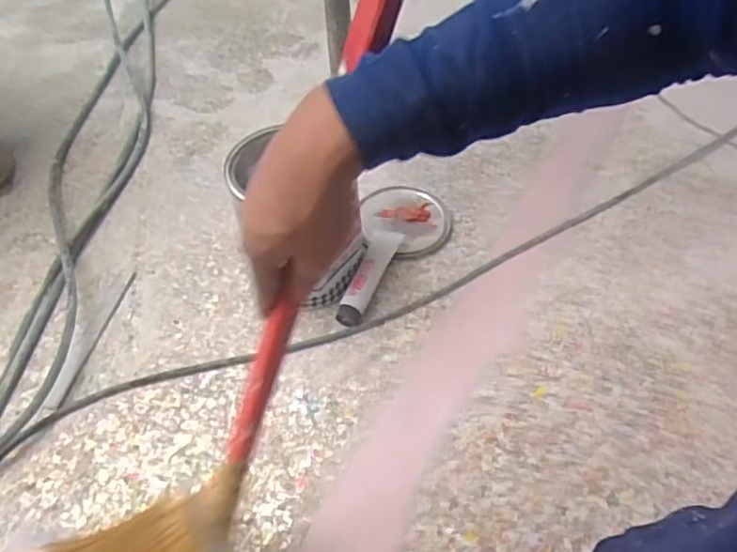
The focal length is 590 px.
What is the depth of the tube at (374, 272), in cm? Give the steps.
Edges: (389, 231), (341, 324)
Real size: about 15.3 cm
Size in pixels = sqrt((389 - 341)^2 + (324 - 231)^2) = 105 px
Distance = focal length * real size / size in pixels = 590 * 15.3 / 105 = 86.0 cm
